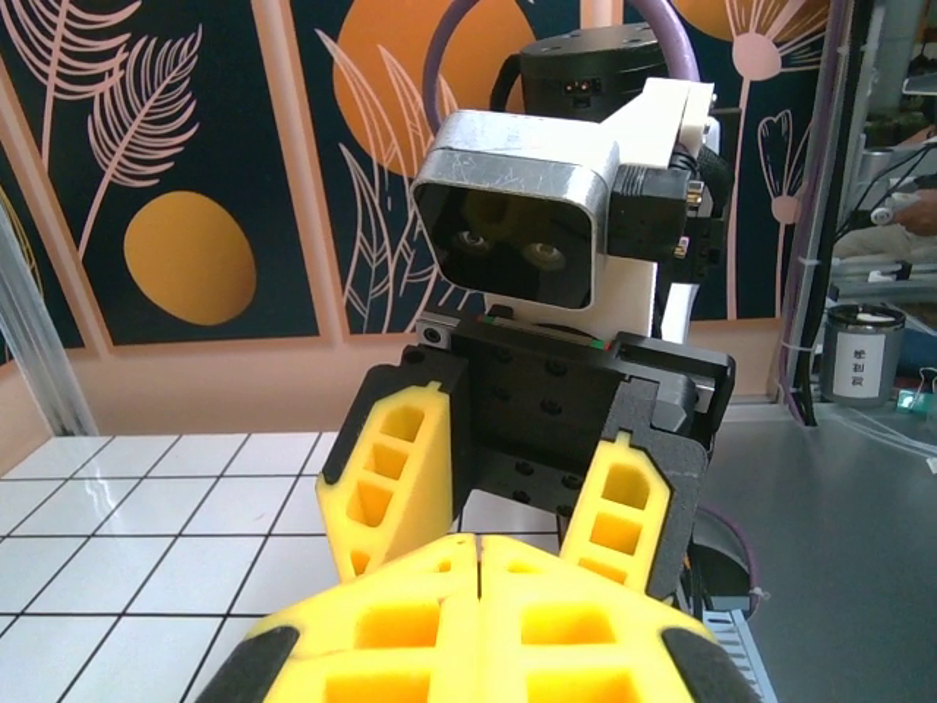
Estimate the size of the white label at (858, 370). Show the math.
Physical span: about 8.1 cm
Opposite edges: (856, 398), (861, 333)
Apparent span = sqrt((861 - 856)^2 + (398 - 333)^2) = 65 px
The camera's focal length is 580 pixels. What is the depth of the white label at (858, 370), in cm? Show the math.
Distance = focal length * physical span / apparent span = 580 * 8.1 / 65 = 72.3 cm
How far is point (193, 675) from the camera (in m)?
0.458
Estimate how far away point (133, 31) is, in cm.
64.1
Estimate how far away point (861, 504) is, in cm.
56.6
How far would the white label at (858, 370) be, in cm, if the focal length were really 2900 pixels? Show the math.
Distance = focal length * physical span / apparent span = 2900 * 8.1 / 65 = 361.4 cm
